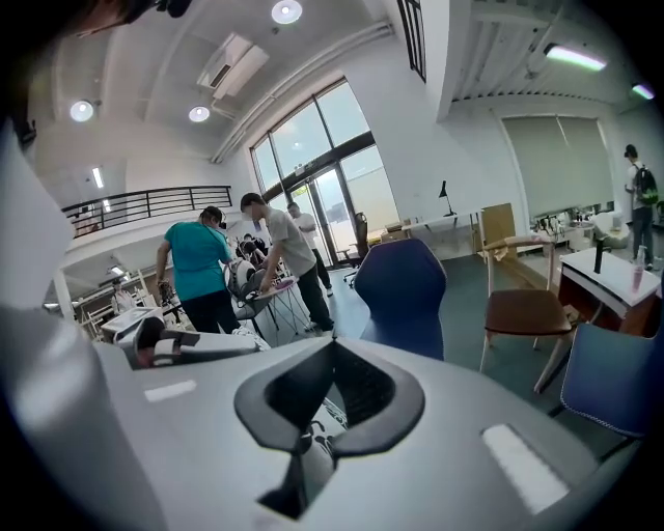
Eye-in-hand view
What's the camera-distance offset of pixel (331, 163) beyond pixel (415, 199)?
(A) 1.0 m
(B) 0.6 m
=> (B)
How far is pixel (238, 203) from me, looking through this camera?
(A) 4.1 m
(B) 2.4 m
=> (A)
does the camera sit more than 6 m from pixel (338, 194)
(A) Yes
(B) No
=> (B)
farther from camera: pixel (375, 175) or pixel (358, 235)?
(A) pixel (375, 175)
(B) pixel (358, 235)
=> (A)
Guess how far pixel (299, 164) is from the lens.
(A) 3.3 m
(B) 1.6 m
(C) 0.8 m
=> (A)
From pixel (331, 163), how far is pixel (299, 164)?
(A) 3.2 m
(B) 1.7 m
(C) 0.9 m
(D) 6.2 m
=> (C)
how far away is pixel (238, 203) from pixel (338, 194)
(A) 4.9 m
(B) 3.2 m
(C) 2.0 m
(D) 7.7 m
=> (B)
